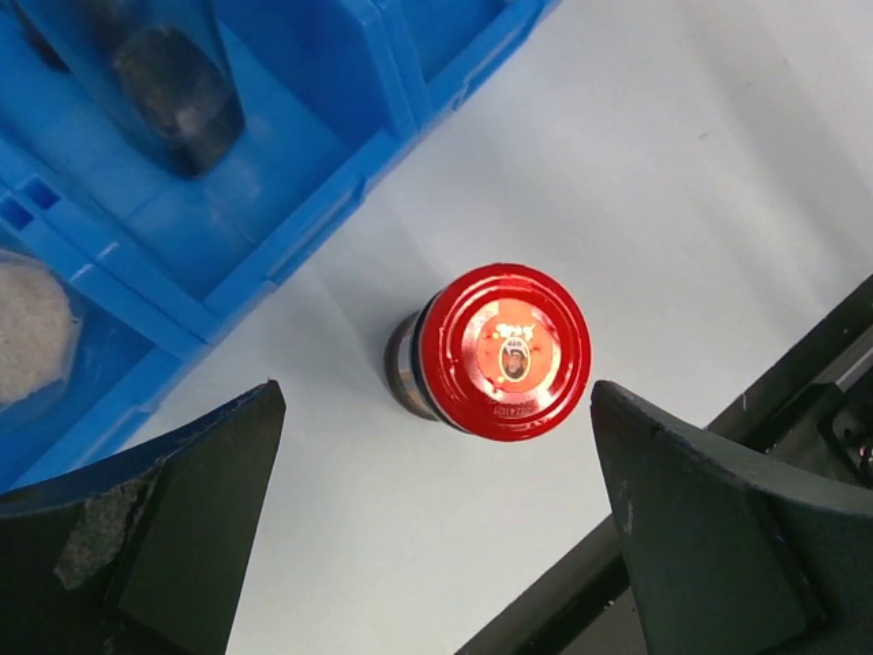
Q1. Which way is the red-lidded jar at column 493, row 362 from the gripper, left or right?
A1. Right

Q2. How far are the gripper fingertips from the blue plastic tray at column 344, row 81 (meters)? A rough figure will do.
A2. Approximately 0.19 m

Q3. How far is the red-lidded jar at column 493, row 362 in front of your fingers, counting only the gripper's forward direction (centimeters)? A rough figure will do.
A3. Approximately 3 cm

